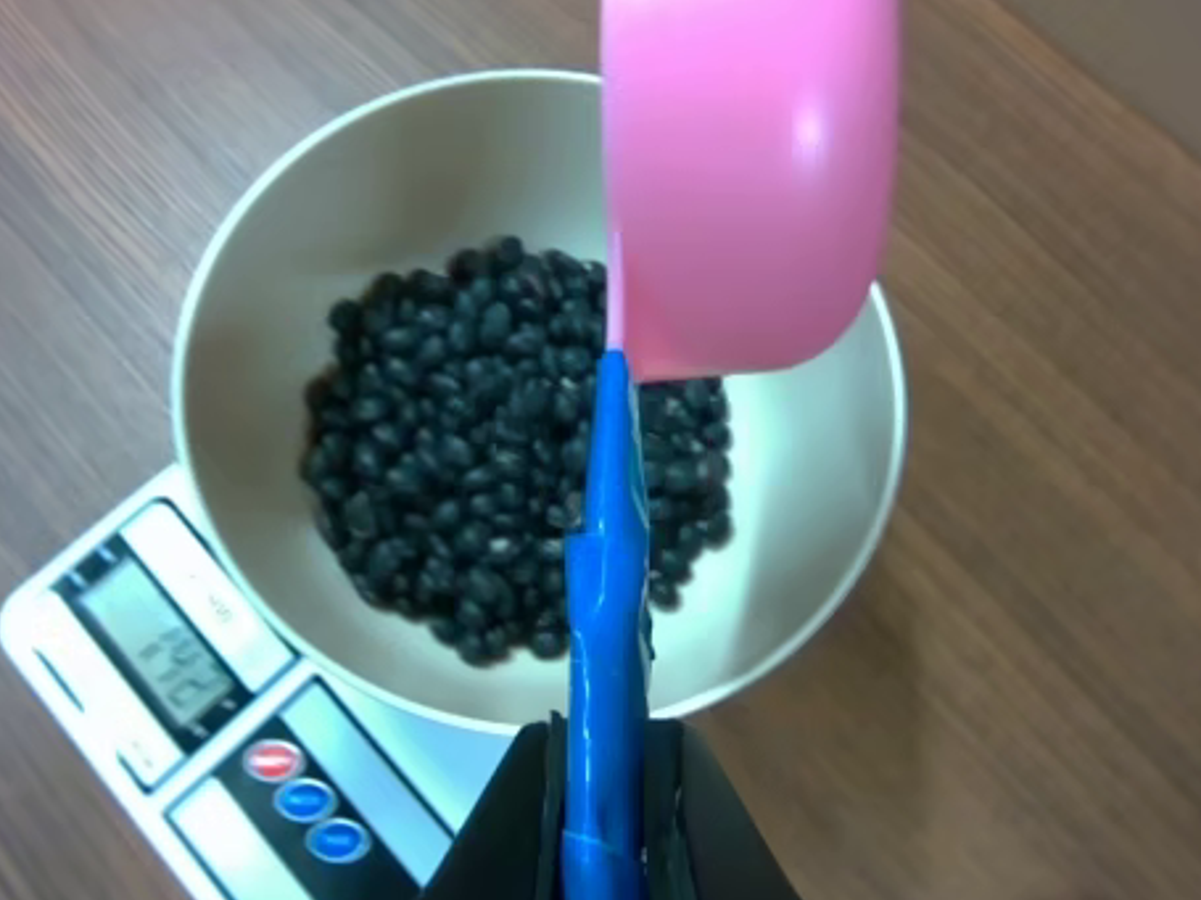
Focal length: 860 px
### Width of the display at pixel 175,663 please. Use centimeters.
The display at pixel 175,663: about 1.9 centimeters.

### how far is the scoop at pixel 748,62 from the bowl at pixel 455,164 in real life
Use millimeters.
~153 millimeters

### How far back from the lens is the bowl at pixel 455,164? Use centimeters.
23.8 centimeters from the camera.

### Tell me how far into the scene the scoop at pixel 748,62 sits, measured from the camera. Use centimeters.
That's 10.1 centimeters.

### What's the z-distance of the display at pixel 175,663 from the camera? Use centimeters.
The display at pixel 175,663 sits about 24.6 centimeters away.

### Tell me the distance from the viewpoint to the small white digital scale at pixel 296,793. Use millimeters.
236 millimeters from the camera.

